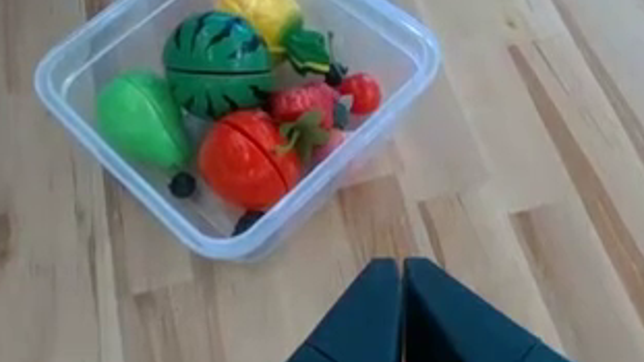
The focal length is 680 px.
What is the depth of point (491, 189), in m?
0.39
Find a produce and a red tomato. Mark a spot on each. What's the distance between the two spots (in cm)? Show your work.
Produce: at (216, 54), depth ≈ 36.5 cm
Red tomato: at (249, 170), depth ≈ 35.0 cm
Difference in the image plane ≈ 6.5 cm
Depth difference = 36.5 - 35.0 = 1.5 cm
Total distance = √(difference in the image plane² + depth difference²) = √(6.5² + 1.5²) = 6.7 cm
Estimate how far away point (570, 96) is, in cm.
41.7
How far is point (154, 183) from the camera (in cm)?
40.1
